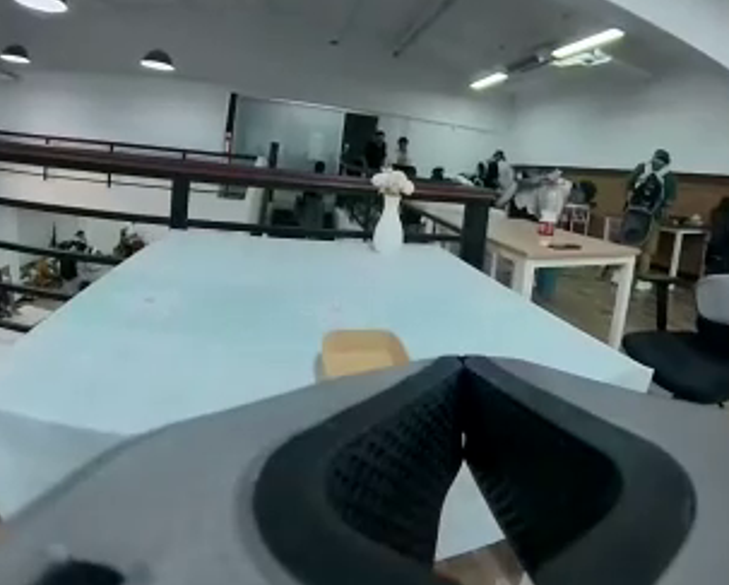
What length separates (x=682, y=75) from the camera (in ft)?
9.741

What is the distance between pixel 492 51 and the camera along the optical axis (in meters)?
4.903

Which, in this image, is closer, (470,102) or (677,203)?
(677,203)

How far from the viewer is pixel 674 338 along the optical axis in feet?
4.215

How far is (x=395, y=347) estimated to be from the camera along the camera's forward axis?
0.582 m

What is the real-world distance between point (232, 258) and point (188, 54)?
6069 millimetres

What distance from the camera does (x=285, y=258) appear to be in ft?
3.667

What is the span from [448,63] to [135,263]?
20.246 feet

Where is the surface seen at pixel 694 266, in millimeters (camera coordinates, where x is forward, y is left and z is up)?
(3381, -3966, 62)

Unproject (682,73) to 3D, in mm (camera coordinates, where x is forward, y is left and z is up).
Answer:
(2948, -4065, 2634)

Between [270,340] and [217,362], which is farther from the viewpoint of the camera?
[270,340]

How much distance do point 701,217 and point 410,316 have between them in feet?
15.101

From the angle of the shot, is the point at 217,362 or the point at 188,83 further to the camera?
the point at 188,83

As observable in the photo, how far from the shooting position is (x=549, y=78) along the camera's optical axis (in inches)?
195.70

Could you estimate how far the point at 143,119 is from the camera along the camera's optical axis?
550.5 cm

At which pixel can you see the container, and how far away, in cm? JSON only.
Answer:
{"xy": [362, 350], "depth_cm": 60.6}

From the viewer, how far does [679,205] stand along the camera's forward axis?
342.5cm

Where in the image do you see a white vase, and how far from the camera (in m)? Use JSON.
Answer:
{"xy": [388, 215], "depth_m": 1.231}

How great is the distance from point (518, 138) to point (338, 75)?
3597mm
